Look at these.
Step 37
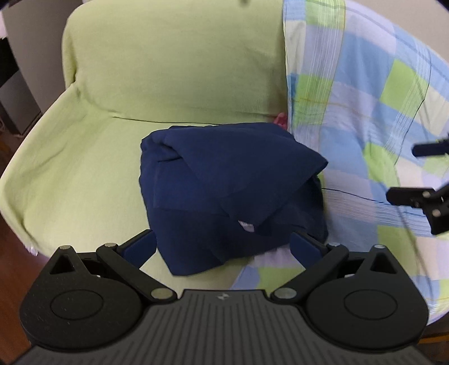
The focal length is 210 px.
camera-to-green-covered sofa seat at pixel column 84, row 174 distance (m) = 0.482
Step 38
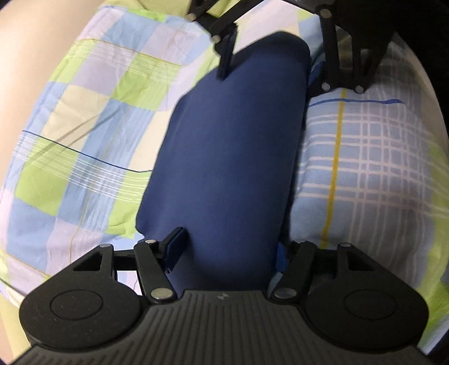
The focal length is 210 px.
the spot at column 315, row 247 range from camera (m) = 0.093
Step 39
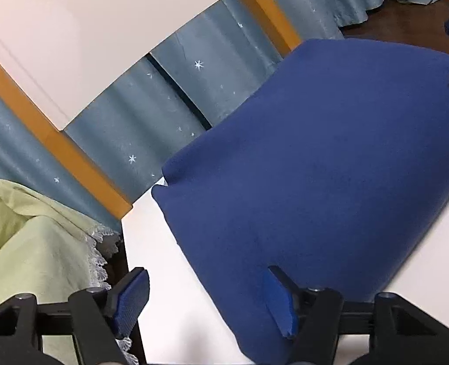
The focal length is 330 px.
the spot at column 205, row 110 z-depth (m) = 1.175
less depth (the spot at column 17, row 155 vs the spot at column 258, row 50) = spot at column 17, row 155
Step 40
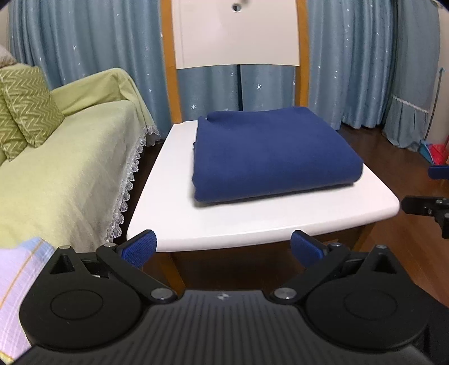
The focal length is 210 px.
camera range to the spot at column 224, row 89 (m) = 1.139
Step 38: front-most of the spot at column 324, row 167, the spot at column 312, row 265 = spot at column 312, row 265
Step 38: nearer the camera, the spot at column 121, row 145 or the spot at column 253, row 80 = spot at column 253, row 80
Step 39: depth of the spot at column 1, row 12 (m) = 0.282
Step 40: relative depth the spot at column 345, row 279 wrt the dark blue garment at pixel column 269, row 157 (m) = -0.213
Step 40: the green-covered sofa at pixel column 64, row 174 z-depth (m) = 0.393
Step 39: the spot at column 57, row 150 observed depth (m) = 0.343
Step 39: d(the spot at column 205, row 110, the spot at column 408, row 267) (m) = 1.068
